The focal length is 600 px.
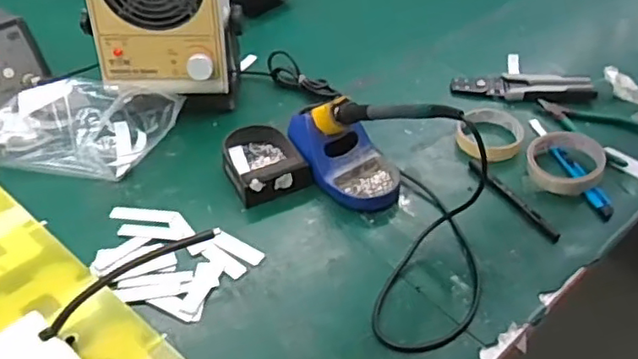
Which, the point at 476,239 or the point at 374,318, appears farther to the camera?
the point at 476,239

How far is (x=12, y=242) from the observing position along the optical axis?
0.43 m

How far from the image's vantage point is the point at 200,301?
0.56 m

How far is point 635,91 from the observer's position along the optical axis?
742 millimetres

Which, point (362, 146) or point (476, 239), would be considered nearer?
point (476, 239)

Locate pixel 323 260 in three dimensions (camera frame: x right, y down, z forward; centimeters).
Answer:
(0.6, 7.8, 59.1)

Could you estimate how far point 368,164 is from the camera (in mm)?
676

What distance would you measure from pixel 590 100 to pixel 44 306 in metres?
0.67

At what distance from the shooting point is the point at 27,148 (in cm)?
71.0

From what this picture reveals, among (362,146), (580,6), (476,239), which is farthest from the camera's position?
(580,6)

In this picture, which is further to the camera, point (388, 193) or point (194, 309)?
point (388, 193)

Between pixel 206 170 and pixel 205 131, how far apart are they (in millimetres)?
70

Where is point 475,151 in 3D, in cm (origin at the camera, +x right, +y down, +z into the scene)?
(19.0, -3.4, 70.6)

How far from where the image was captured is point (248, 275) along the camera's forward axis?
581 mm

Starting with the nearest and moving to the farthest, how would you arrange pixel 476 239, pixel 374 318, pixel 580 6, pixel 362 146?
1. pixel 374 318
2. pixel 476 239
3. pixel 362 146
4. pixel 580 6

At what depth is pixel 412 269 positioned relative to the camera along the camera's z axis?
57.6 centimetres

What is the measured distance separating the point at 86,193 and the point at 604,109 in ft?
2.09

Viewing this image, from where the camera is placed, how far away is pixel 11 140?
71.0 cm

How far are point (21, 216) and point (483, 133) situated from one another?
0.54 m

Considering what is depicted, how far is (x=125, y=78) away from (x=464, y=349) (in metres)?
0.48

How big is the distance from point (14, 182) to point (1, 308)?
0.32 meters

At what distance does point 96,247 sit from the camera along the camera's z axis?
60.7 cm

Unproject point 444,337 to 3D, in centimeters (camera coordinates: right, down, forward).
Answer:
(11.0, 13.7, 52.2)
